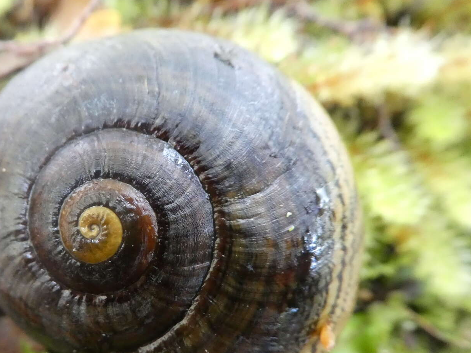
In the real world, how wide is the dark brown shell seen at (198,235)? Roughly is fine. Tell me briefly. Answer: Around 4 cm, I'd say.
What's the depth to the dark brown shell seen at (198,235)? Roughly is fine. Tell me briefly. Answer: About 5 cm from the camera.
